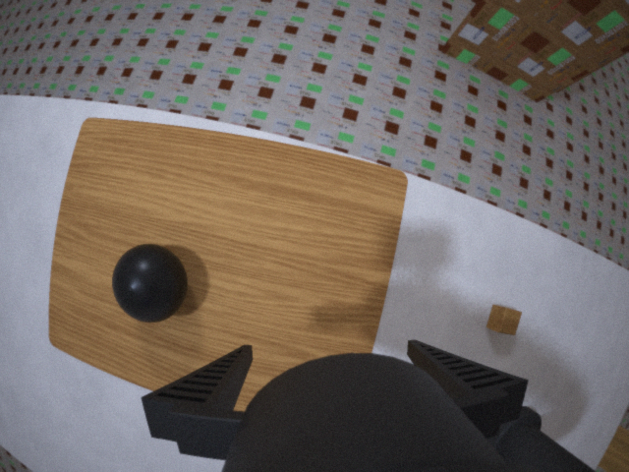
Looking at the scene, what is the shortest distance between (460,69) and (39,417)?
5.943 feet

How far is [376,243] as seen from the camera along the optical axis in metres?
0.285

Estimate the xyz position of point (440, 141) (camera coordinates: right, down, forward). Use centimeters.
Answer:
(54.1, -40.6, 117.3)

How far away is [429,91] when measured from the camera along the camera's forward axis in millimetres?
1177

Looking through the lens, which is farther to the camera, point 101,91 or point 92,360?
point 101,91

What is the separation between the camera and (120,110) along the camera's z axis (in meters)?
0.274

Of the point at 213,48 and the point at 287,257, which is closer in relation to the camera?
the point at 287,257

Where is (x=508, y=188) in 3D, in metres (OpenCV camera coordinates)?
(0.901, -0.221, 1.191)

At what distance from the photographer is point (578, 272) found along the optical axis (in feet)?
1.001

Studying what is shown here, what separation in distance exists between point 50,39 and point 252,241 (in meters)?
2.133

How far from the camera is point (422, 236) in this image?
29.1 cm

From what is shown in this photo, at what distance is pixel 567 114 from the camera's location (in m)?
1.238

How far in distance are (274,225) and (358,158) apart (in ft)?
0.342

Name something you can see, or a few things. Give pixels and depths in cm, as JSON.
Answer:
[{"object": "ball", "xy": [149, 283], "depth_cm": 20.7}, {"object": "cube", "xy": [503, 320], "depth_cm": 26.7}]

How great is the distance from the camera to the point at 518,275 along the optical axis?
297mm

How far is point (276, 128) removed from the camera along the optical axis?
113.2 cm

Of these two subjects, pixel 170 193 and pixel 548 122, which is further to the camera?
pixel 548 122

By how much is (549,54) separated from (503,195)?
70.3 centimetres
